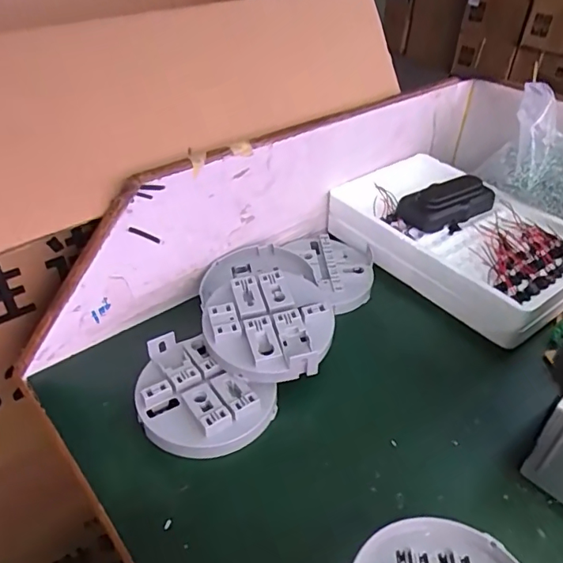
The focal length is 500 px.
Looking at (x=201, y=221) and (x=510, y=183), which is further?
(x=510, y=183)

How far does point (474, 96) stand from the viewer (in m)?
0.634

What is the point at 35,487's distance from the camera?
57.6 centimetres

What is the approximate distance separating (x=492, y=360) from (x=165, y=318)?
0.291 m

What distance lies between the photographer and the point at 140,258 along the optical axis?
40.8cm

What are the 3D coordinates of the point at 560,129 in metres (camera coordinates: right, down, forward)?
(0.286, -0.156, 0.512)

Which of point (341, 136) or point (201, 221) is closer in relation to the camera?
point (201, 221)

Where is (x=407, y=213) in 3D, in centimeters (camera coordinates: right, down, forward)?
(12.7, -6.8, 50.0)

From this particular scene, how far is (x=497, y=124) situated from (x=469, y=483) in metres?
0.505

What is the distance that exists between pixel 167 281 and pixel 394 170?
0.301m

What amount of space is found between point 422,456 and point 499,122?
0.496 m

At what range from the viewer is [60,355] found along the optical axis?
0.403 meters

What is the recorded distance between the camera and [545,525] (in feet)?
1.035

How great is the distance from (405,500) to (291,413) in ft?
0.338

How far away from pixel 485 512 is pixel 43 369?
0.338m

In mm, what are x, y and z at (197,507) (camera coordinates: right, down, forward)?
(-54, 144, 319)

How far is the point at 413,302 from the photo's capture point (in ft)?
1.586

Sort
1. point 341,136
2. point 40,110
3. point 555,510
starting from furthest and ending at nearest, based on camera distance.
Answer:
point 341,136 > point 555,510 > point 40,110

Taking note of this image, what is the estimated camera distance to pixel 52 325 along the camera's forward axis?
384 millimetres

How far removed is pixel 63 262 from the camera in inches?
17.90

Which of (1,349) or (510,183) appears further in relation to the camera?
(510,183)

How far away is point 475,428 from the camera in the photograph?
1.225 ft

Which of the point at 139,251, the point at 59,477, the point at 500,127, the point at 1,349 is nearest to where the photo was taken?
the point at 139,251
